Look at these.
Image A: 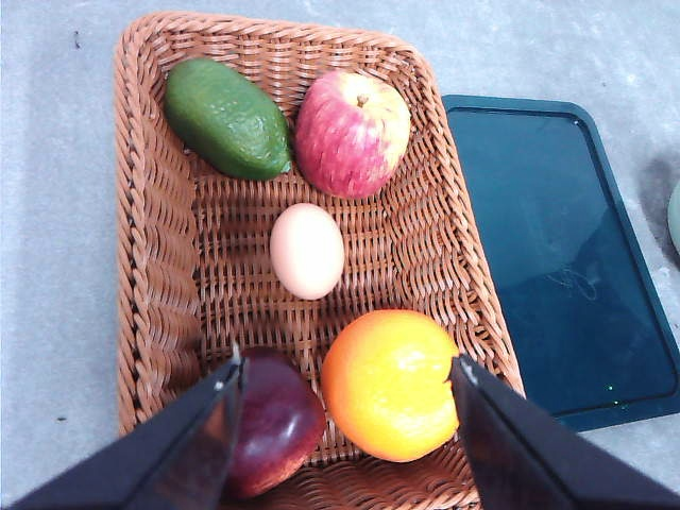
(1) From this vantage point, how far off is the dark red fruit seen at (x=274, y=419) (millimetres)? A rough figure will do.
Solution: Around 216 millimetres.
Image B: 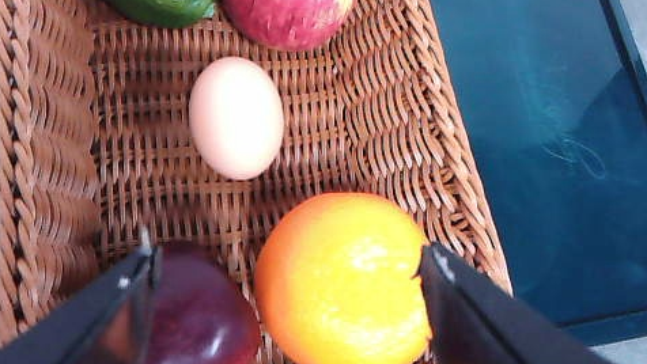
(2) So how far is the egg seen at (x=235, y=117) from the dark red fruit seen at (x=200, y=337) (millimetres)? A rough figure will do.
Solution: Around 96 millimetres.
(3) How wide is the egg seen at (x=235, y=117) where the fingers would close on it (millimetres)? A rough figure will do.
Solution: Around 43 millimetres.
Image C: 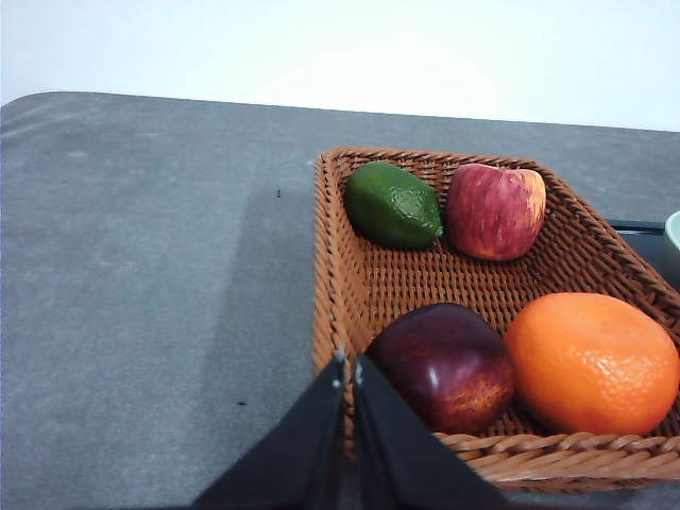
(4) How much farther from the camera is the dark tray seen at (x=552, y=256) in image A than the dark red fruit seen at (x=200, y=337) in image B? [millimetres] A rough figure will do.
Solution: 164 millimetres.
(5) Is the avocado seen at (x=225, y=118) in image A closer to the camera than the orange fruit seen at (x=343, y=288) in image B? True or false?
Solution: False.
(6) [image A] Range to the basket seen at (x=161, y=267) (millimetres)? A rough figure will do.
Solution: Around 249 millimetres.
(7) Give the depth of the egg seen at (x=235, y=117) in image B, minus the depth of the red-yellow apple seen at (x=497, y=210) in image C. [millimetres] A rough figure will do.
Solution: -60 millimetres.
